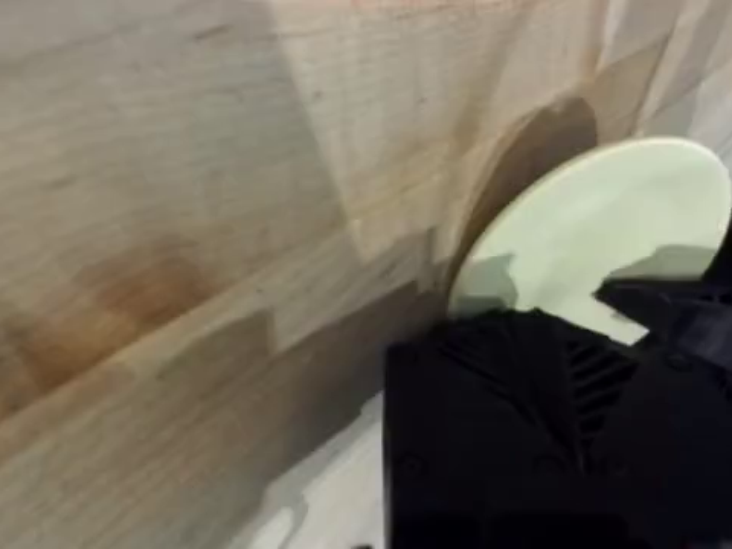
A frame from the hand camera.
Compare the depth of the spot at pixel 77,261 and the spot at pixel 651,282; which is closer to the camera? Reply in plain English. The nearer to the camera, of the spot at pixel 77,261 and the spot at pixel 651,282, is the spot at pixel 77,261.
Taking the spot at pixel 496,508 as the closer one, how much farther is the spot at pixel 616,52? Reply in plain English. The difference in camera distance, the spot at pixel 616,52 minus the spot at pixel 496,508, is 104 millimetres.
Distance from the spot at pixel 433,136 to the spot at pixel 575,360? Reply in plain English. The distance separating the spot at pixel 575,360 and the spot at pixel 433,136 is roughly 79 millimetres.
Report the depth value at the spot at pixel 575,360. Reply in plain English. The camera is separated from the spot at pixel 575,360 by 165 millimetres.
Looking at this photo, what's the depth of the spot at pixel 433,136? Reply in plain English. From the look of it, the spot at pixel 433,136 is 144 millimetres from the camera.
Estimate depth: the spot at pixel 478,150. Reply in plain English. In this image, the depth of the spot at pixel 478,150 is roughly 164 millimetres.
